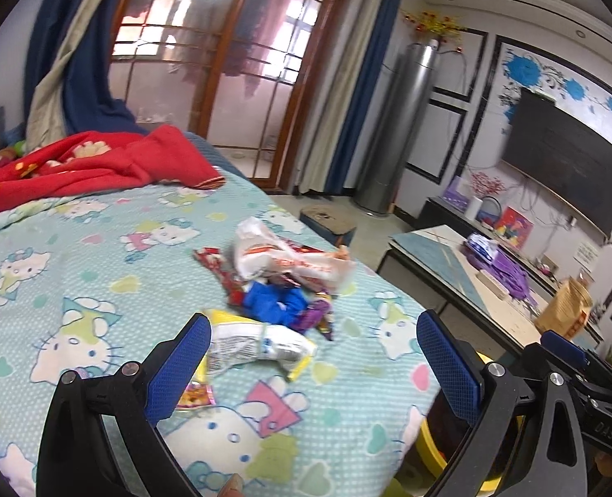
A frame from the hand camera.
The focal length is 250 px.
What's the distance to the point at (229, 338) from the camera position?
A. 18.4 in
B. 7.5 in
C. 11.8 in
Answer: B
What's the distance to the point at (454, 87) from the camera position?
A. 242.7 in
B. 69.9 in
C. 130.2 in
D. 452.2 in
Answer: B
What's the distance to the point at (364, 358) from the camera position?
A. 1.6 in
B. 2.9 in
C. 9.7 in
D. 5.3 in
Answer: C
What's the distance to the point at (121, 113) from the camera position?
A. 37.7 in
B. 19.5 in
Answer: A
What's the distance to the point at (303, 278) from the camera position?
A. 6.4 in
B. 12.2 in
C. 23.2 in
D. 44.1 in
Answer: B
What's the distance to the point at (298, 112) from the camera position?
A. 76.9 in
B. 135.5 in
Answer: A
